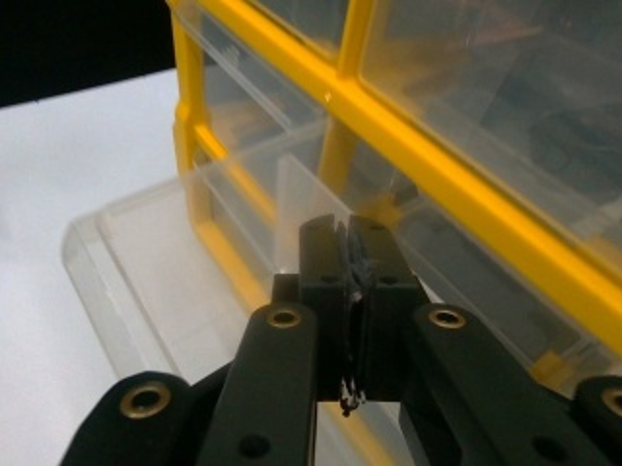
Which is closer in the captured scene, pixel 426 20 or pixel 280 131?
pixel 426 20

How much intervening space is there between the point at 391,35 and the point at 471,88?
1.24 inches

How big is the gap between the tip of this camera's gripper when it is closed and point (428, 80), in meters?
0.06

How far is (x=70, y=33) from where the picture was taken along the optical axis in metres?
0.53

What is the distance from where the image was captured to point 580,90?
95 mm

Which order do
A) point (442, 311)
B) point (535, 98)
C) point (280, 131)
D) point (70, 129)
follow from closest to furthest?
point (442, 311) → point (535, 98) → point (280, 131) → point (70, 129)

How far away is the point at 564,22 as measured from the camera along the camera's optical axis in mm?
94

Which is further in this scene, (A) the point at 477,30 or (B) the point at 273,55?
(B) the point at 273,55

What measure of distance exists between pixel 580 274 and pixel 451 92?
58mm

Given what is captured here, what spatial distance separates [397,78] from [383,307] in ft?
0.27

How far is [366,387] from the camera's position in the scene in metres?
0.08

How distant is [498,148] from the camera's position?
0.12 m

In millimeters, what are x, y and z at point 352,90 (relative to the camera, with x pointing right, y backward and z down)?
(14, -147, -50)

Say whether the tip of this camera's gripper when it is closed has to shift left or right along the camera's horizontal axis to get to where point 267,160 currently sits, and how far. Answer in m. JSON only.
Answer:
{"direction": "left", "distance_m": 0.021}

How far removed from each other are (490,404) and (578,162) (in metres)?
0.07

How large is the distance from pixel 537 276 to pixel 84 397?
27.8 cm

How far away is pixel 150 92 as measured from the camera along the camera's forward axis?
499 mm

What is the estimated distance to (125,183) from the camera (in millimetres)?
398

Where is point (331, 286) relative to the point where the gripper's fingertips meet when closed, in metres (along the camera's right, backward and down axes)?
(-0.002, 0.032, 0.004)

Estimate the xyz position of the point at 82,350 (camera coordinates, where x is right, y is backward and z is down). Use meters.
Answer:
(-0.160, -0.290, 0.083)

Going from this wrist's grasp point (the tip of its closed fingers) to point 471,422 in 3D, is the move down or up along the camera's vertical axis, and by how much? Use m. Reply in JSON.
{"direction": "down", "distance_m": 0.017}

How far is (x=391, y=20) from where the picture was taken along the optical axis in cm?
12.7

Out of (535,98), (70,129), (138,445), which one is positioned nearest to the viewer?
(138,445)

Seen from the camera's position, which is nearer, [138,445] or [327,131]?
[138,445]

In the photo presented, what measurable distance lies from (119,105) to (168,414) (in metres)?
0.49

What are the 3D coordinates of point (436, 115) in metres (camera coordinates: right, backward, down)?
(0.037, -0.127, -0.035)

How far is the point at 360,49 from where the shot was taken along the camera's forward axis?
0.459ft
